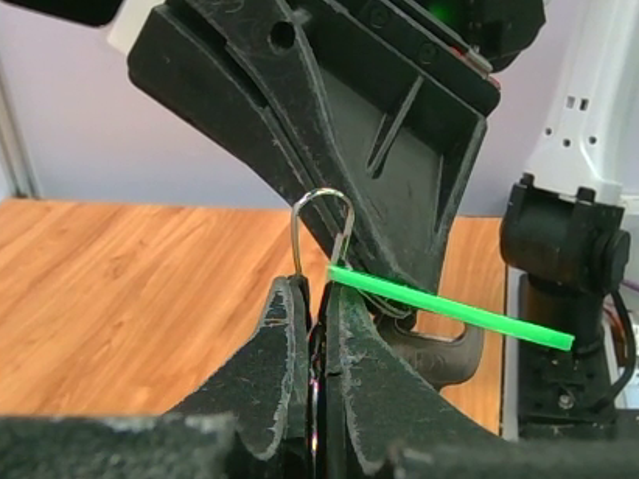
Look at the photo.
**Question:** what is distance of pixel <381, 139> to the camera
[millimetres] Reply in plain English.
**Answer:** In camera coordinates, pixel <381, 139> has a depth of 180 millimetres.

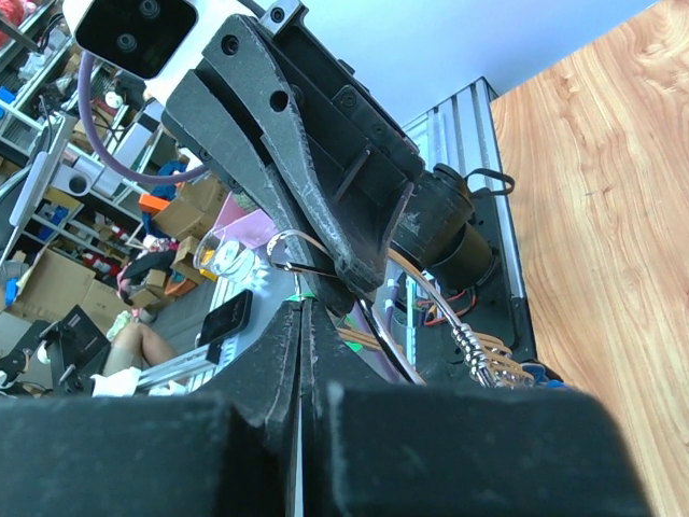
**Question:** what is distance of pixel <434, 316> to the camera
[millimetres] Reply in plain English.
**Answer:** In camera coordinates, pixel <434, 316> has a depth of 504 millimetres.

